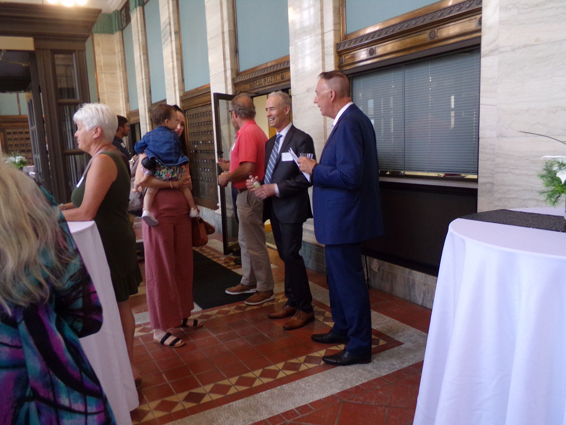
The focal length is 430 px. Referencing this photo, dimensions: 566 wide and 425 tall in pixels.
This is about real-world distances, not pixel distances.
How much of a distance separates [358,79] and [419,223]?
1.64m

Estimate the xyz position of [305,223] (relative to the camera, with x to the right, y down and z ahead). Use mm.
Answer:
(264, 136, 5152)

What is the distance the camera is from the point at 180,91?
9.00 metres

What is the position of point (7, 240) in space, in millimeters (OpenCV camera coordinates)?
(-624, 64, 985)

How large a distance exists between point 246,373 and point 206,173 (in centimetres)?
594

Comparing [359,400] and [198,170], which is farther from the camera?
[198,170]

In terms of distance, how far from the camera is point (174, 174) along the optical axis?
10.5ft

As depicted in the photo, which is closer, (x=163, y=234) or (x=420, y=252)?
(x=163, y=234)

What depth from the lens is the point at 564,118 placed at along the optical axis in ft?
8.66

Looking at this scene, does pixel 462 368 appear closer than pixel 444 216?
Yes

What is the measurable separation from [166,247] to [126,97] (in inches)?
432

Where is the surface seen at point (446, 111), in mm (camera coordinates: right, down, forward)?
(1368, -849, 3648)

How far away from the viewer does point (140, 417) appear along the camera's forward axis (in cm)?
240

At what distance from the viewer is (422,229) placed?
3.91m

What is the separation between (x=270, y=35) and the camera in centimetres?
590

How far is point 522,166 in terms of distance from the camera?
288 centimetres

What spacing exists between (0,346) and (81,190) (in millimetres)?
1416

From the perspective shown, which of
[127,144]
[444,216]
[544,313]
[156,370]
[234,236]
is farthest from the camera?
[127,144]

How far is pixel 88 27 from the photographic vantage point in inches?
171

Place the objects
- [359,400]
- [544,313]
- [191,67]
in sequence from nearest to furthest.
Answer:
1. [544,313]
2. [359,400]
3. [191,67]

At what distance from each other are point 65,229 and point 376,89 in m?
3.71

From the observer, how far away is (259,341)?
3.28m

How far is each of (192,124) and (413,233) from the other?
5.91m
